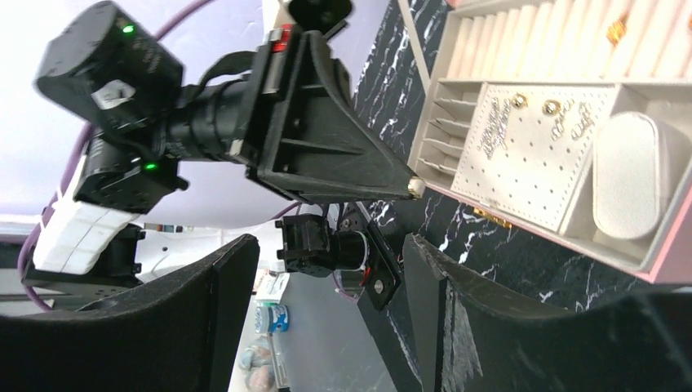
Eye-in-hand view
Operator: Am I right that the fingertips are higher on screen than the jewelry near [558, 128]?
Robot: No.
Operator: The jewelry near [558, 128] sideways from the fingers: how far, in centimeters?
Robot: 15.4 centimeters right.
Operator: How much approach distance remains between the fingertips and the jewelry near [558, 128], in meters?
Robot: Roughly 0.107 meters.
